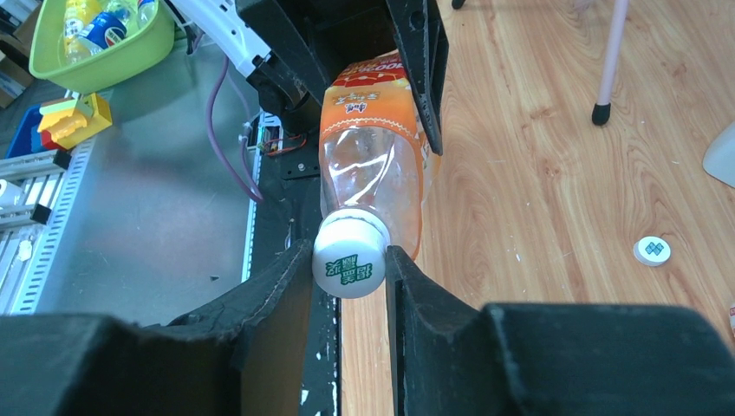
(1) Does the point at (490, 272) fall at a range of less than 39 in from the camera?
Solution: yep
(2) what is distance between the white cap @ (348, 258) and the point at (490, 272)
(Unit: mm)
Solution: Looks like 327 mm.
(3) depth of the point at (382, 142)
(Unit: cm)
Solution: Somewhere near 16.8 cm.
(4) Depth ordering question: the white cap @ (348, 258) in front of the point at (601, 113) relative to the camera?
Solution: yep
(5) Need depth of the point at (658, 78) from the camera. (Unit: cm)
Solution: Looks like 48.5 cm.
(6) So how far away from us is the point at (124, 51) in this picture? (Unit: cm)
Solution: Estimated at 67.5 cm.
